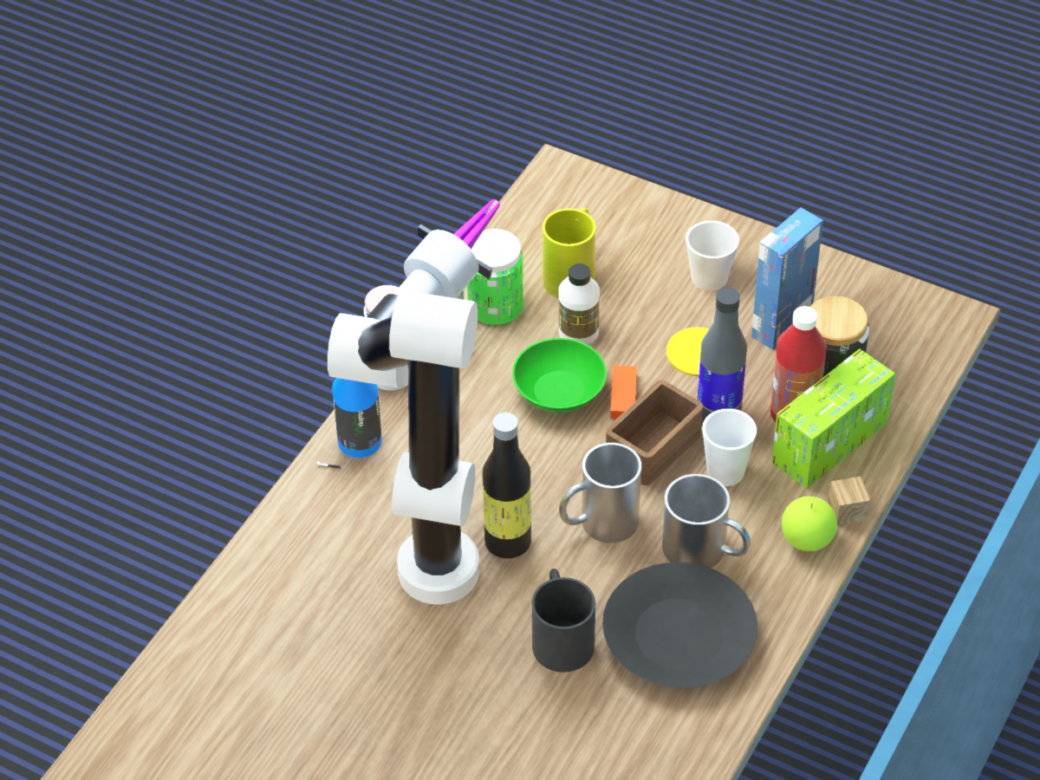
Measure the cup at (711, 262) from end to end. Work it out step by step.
Real size ~ 9.7 cm
Edge pixels: (711, 221), (711, 290)
Apparent size = 290 - 221 = 69 px
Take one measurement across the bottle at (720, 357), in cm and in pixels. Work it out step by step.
Real size ~ 5.8 cm
Edge pixels: (701, 356), (745, 359)
Apparent size = sqrt((745 - 701)**2 + (359 - 356)**2) = 44 px
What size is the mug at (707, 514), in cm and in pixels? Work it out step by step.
Real size ~ 11.1 cm
Edge pixels: (705, 565), (709, 477)
Apparent size = sqrt((709 - 705)**2 + (565 - 477)**2) = 88 px
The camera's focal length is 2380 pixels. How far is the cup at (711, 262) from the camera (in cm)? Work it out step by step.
Depth = focal length * real size / apparent size = 2380 * 9.7 / 69 = 334.6 cm
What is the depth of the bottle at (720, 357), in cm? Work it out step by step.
Depth = focal length * real size / apparent size = 2380 * 5.8 / 44 = 313.7 cm
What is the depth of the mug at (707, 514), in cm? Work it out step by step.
Depth = focal length * real size / apparent size = 2380 * 11.1 / 88 = 300.2 cm
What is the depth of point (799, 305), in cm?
325.8
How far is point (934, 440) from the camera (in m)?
4.112
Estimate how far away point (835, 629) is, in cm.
384.8
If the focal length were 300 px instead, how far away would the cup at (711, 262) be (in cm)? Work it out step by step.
Depth = focal length * real size / apparent size = 300 * 9.7 / 69 = 42.2 cm
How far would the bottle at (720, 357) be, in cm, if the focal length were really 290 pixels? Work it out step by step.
Depth = focal length * real size / apparent size = 290 * 5.8 / 44 = 38.2 cm
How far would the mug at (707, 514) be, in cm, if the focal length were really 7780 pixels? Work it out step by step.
Depth = focal length * real size / apparent size = 7780 * 11.1 / 88 = 981.3 cm
